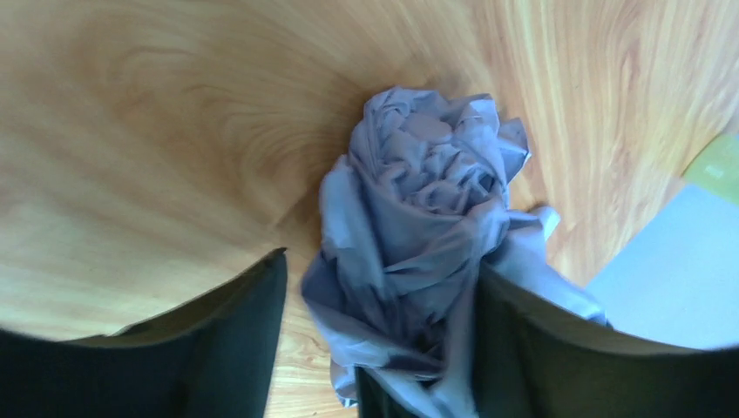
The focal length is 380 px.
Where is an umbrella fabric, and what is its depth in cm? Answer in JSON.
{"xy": [416, 215], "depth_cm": 12.2}
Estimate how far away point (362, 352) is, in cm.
12.6
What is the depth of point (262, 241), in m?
0.154
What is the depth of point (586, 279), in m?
0.651
